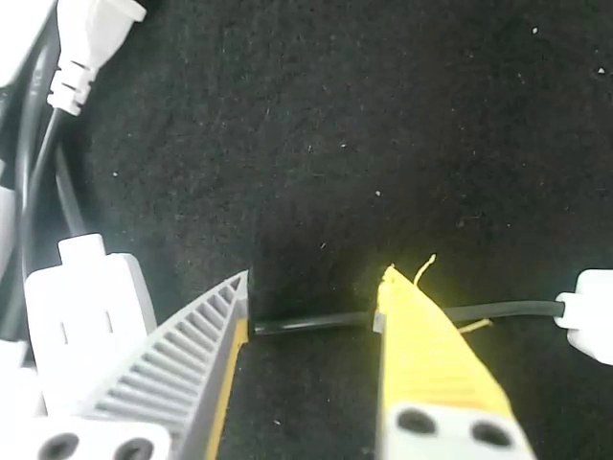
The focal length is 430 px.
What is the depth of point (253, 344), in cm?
14.0
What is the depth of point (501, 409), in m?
0.078
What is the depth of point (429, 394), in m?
0.082
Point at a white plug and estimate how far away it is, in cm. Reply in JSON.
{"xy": [588, 310], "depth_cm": 13.7}
